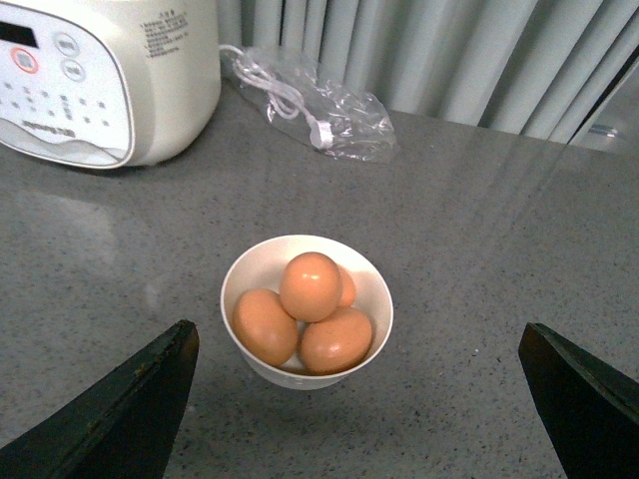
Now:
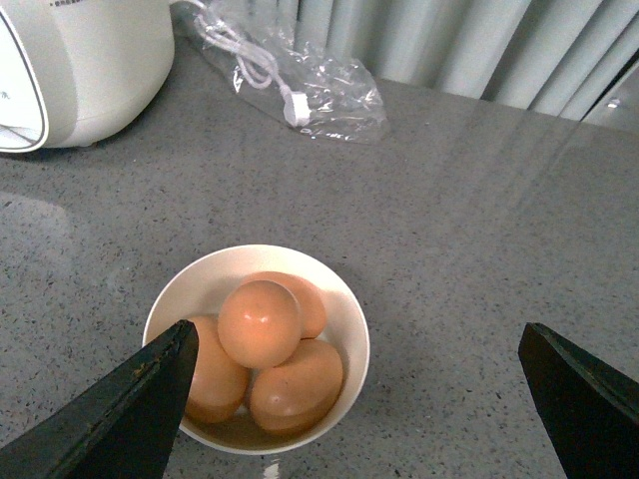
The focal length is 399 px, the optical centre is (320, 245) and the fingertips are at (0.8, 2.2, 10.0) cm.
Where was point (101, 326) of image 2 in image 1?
[176, 301]
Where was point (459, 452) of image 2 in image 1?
[467, 400]
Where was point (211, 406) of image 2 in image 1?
[272, 347]
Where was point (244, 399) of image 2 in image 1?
[296, 349]
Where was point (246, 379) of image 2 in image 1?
[297, 333]
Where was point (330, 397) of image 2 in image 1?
[363, 347]
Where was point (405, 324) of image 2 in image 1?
[419, 304]
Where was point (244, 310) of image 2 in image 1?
[302, 271]
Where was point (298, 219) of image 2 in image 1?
[326, 222]
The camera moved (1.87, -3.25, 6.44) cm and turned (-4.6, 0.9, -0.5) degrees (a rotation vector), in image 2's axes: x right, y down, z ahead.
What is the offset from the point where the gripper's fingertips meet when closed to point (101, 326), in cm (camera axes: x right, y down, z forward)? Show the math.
Match in image 1: (176, 301)
Lens distortion: small
Corrected for the turn = (176, 301) rotated by (4.6, -0.9, 0.5) degrees = (170, 268)
Disparity in x = 170 − 101 = 69 px
Pixels from centre = 170 − 320 = -150 px
Depth = (focal length × move right − pixels from centre × move ahead) / disparity = (399 × 1.87 − (-150) × 6.44) / 69 = (746.13 − (-966)) / 69 = 1712.13 / 69 = 24.8 cm
Right of the camera ≈ -13.8 cm
Down from the camera ≈ 5.1 cm
From the fingertips = (right, down, depth) − fingertips = (-13.8, 5.1, 24.8) − (0.8, 2.2, 10.0) = (-14.6, 2.9, 14.8) cm
Between the fingers? no
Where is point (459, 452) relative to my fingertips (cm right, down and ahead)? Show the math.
Match in image 1: (467, 400)
Lens distortion: small
Corrected for the turn = (467, 400) rotated by (4.6, -0.9, 0.5) degrees = (455, 365)
Disparity in y = 365 − 452 = -87 px
Pixels from centre = 365 − 245 = 120 px
Depth = (focal length × move down − pixels from centre × move ahead) / disparity = (399 × (-3.25) − 120 × 6.44) / (-87) = (-1296.75 − 772.8) / (-87) = -2069.55 / (-87) = 23.8 cm
Right of the camera ≈ 8.4 cm
Down from the camera ≈ 12.5 cm
From the fingertips = (right, down, depth) − fingertips = (8.4, 12.5, 23.8) − (0.8, 2.2, 10.0) = (7.6, 10.3, 13.8) cm
Between the fingers? no
